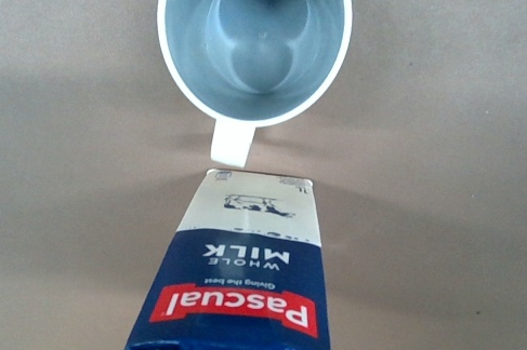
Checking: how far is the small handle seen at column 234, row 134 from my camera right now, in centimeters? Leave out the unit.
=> 20.6
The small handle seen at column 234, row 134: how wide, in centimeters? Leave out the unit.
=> 1.9
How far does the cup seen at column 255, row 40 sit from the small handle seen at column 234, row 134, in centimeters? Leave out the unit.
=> 8.7
